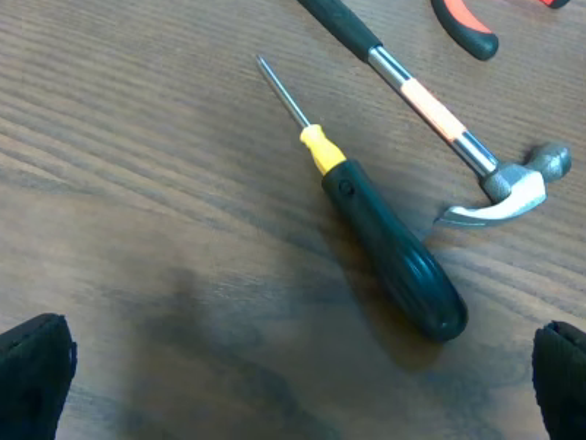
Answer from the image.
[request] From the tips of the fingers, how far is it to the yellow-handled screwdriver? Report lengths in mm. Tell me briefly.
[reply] 84 millimetres from the fingertips.
